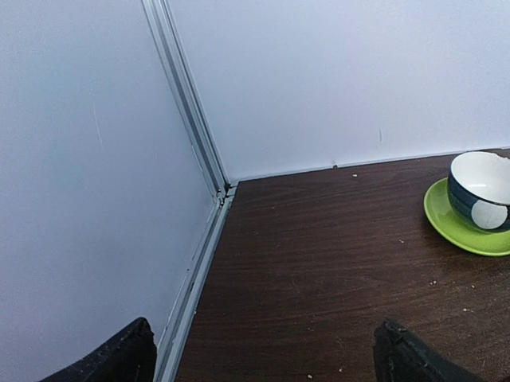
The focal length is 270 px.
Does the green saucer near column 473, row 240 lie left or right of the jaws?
Right.
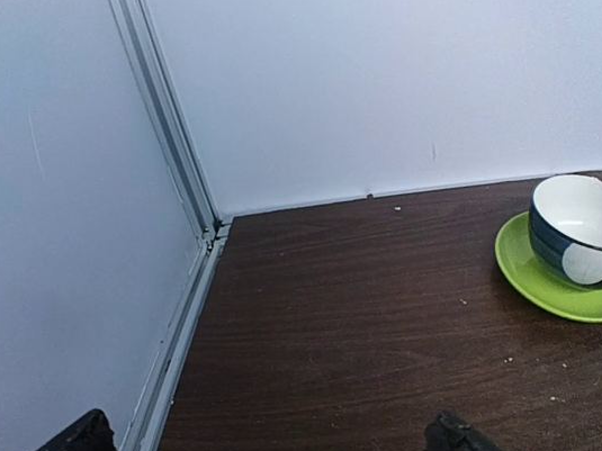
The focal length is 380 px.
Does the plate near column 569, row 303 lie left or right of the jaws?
Right.
